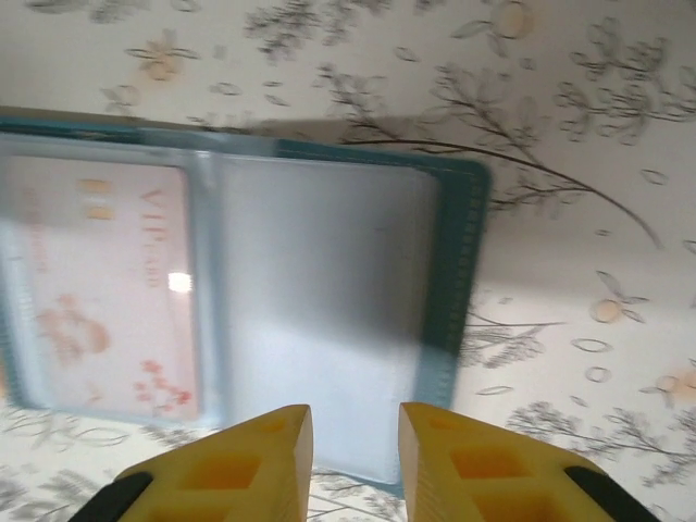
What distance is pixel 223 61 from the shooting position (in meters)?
0.12

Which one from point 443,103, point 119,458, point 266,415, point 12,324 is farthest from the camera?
point 119,458

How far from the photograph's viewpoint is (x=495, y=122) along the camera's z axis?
0.382ft

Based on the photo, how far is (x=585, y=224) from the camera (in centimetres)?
12.3

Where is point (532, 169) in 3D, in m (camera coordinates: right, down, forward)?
(0.051, -0.026, 0.120)

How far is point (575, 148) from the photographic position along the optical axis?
0.12 metres

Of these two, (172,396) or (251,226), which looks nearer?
(251,226)

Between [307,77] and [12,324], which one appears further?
[12,324]

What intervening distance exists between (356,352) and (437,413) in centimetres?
5.0

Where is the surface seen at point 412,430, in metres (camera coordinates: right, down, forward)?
(0.011, 0.031, 0.078)

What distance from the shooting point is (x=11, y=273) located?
133 mm

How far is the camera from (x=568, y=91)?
113mm

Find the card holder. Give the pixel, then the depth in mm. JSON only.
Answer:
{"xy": [326, 284], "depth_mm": 125}

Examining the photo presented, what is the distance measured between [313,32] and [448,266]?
7.6cm

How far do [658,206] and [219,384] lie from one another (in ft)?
0.47

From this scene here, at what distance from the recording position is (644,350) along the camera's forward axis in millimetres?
134

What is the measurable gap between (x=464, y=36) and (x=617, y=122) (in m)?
0.05

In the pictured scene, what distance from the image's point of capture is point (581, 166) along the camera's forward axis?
118 mm
